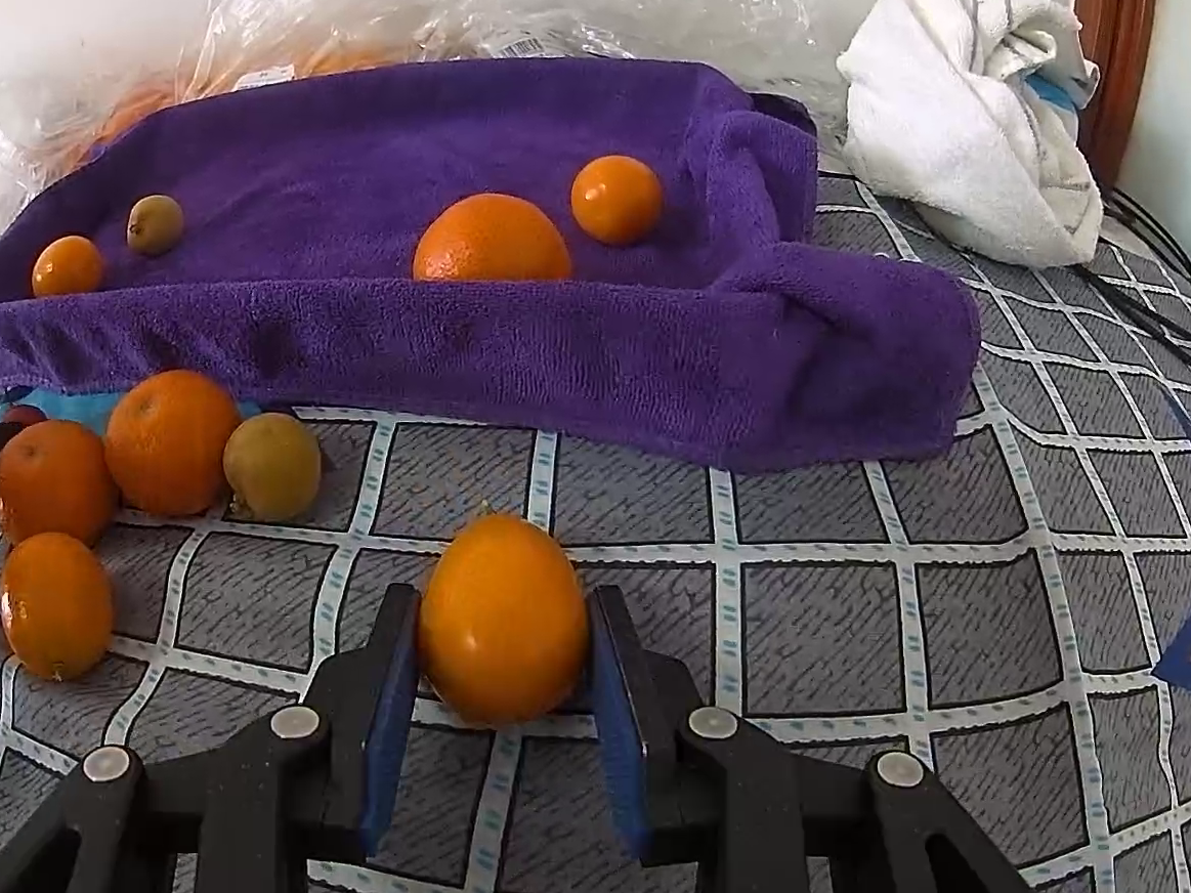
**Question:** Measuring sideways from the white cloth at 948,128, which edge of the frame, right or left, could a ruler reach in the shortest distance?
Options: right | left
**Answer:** right

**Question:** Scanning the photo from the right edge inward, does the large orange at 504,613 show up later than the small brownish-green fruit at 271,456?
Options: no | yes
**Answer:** no

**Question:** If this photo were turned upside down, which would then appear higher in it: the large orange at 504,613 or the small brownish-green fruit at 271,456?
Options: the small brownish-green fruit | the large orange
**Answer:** the large orange

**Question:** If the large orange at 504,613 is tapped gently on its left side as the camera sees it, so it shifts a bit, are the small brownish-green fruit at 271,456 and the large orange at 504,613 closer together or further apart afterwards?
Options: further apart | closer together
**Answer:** further apart

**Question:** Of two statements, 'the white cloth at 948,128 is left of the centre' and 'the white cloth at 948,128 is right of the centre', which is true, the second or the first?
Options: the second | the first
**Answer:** the second

